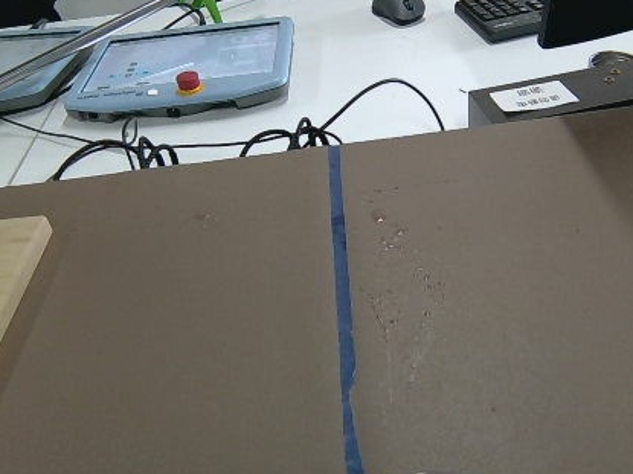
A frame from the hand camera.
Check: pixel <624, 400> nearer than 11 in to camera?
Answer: No.
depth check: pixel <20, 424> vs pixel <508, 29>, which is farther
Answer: Pixel <508, 29> is further.
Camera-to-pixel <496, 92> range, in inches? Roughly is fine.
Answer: About 29 in.
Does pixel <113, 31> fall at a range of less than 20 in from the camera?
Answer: No.
